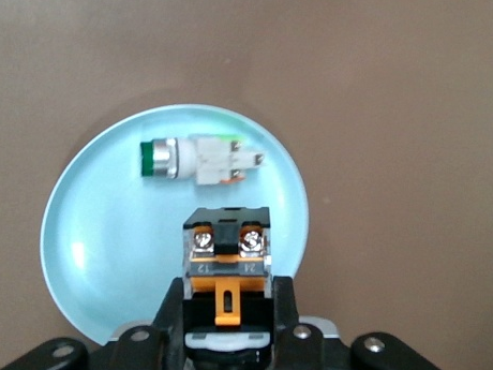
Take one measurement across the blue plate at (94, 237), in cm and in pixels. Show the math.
Real span ≈ 18.0 cm
Opposite edges: (40, 256), (295, 166)
Apparent span = √((295 - 40)² + (256 - 166)²) = 270 px
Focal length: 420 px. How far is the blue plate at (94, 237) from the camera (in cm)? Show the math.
Depth = focal length × real span / apparent span = 420 × 18.0 / 270 = 28.0 cm
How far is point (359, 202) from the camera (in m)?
0.356
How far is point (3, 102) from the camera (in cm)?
25.2
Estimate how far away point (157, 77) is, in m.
0.282
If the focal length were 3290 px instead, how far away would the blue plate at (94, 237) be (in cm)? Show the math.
Depth = focal length × real span / apparent span = 3290 × 18.0 / 270 = 219.3 cm
